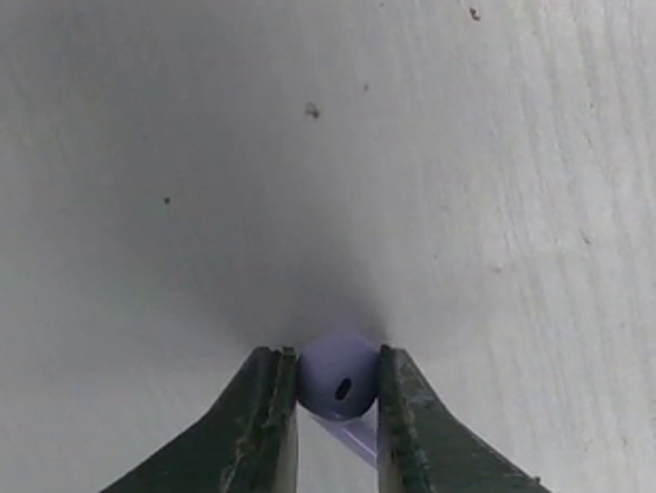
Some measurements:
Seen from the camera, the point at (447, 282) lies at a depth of 147 millimeters.
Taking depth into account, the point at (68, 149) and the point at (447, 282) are 69 millimeters apart.
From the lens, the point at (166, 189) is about 141 millimeters away.
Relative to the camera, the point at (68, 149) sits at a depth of 138 millimeters.
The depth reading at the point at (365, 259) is 145 millimeters.
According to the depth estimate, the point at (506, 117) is 134 millimeters from the camera.
